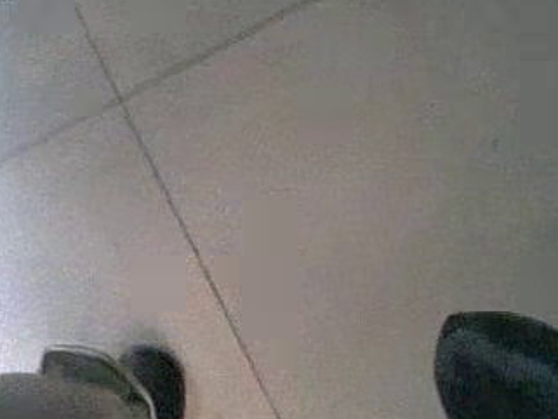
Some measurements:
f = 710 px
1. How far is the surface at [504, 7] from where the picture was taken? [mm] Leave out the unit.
633
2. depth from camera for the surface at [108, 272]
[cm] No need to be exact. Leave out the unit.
59
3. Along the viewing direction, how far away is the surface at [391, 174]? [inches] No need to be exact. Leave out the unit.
24
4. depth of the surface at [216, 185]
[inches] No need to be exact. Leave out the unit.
24
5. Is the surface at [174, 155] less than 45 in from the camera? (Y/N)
Y.
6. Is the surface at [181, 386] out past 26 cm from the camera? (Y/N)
Y.
